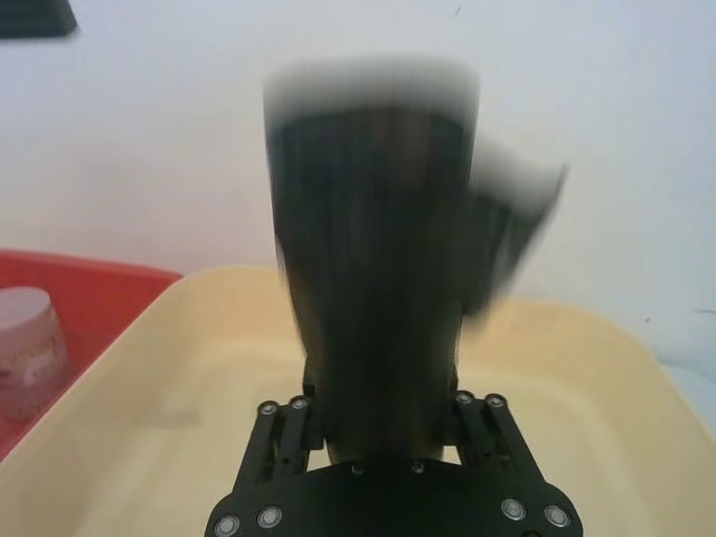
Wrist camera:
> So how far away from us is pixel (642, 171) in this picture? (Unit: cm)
35.6 centimetres
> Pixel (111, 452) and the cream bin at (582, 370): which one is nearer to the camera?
pixel (111, 452)
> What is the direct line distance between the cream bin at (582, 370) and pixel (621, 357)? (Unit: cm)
3.9 centimetres
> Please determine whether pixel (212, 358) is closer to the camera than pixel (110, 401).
nope
